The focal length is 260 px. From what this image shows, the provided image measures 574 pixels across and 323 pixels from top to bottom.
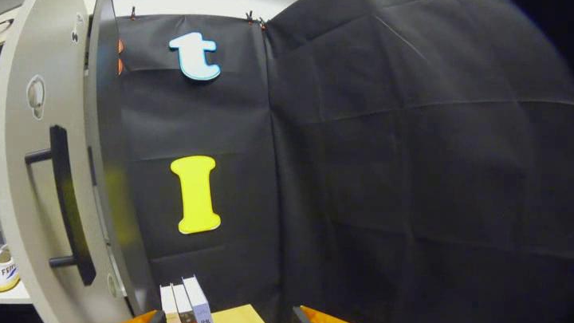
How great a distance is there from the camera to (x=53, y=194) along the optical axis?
0.518ft

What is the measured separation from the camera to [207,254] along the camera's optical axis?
0.803 meters

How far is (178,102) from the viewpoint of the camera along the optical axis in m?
0.822

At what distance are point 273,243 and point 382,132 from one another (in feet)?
2.085

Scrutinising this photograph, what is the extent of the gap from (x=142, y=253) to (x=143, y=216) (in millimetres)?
185

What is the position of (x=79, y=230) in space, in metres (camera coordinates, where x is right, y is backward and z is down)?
(-0.157, -0.139, 0.055)

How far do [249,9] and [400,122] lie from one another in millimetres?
1010

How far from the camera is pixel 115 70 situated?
20.28 inches

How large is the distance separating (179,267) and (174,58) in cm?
87.8

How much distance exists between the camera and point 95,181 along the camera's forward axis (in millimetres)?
299

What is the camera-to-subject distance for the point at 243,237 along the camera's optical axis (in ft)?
2.946

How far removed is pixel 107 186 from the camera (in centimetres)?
31.3

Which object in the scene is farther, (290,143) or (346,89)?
(290,143)

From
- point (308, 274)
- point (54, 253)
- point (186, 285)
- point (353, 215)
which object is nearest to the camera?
point (54, 253)

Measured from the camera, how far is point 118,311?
0.246 m

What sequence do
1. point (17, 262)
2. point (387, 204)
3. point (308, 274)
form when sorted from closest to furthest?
point (17, 262) → point (387, 204) → point (308, 274)

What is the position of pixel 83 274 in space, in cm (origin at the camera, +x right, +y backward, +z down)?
(-14.5, -12.2, 9.1)

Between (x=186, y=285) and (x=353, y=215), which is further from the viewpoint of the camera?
(x=353, y=215)

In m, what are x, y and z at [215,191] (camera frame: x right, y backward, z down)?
(-0.247, -0.855, 0.118)

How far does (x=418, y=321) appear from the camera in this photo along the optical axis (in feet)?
1.752

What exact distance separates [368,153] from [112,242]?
0.669m

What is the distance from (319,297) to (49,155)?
971 mm

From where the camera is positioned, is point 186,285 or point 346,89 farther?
point 346,89
